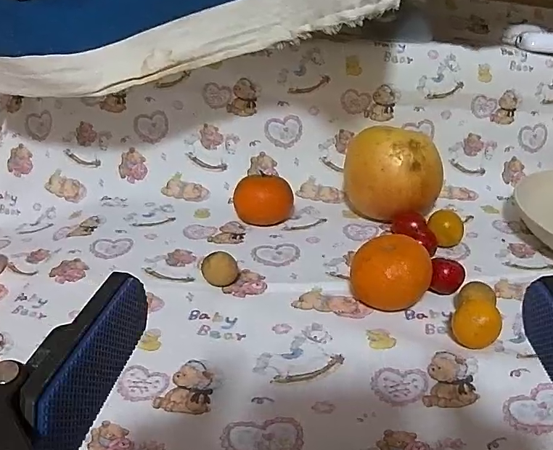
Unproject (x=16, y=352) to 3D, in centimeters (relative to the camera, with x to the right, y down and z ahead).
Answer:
(-15.8, 8.3, 23.0)

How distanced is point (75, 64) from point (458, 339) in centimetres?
35.0

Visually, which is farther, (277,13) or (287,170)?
(287,170)

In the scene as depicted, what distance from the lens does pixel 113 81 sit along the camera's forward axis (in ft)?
1.11

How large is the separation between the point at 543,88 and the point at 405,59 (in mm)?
158

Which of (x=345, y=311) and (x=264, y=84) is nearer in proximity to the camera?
(x=345, y=311)

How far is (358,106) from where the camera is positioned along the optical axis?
1.341ft

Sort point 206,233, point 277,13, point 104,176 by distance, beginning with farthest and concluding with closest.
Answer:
point 104,176
point 206,233
point 277,13

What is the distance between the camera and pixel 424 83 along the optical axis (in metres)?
0.39

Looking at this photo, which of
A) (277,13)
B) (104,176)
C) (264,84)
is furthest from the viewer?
(104,176)

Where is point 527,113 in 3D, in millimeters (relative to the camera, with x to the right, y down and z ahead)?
(262, -110, 402)

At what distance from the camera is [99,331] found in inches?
3.59

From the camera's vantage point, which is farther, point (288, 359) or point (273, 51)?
point (273, 51)

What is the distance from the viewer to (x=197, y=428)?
0.634 feet

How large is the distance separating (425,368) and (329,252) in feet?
0.44

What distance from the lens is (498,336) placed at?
9.28 inches

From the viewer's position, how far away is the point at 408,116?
1.353 feet

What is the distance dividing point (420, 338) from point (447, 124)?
255 mm

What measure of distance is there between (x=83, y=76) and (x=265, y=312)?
24.0 centimetres

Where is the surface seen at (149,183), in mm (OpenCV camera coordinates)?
(-128, -38, 436)

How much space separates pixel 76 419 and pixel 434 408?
0.569 feet

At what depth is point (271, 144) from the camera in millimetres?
429

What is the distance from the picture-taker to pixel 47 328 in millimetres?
252
